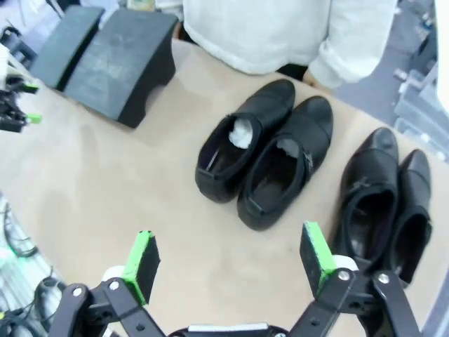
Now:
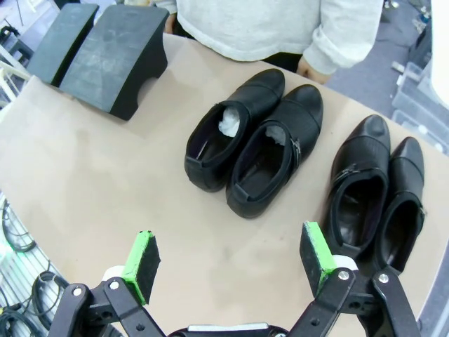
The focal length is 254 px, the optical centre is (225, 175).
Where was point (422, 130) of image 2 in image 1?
[424, 139]
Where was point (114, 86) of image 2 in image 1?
[122, 93]
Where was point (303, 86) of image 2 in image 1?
[313, 98]
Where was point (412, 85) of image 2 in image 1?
[414, 93]
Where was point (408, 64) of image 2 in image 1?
[411, 72]
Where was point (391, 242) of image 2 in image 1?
[398, 254]
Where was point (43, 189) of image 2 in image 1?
[46, 196]
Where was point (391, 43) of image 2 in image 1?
[393, 50]
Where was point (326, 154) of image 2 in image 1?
[336, 166]
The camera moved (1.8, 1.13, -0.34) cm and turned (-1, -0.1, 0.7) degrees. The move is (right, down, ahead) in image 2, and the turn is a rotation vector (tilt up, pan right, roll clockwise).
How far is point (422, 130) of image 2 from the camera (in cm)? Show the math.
Same point in image 1: (424, 139)
Lens distortion: too large to triangulate
Depth ≈ 125.9 cm
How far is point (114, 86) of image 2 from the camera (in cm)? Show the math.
Same point in image 1: (122, 93)
Lens distortion: too large to triangulate
Depth ≈ 44.7 cm
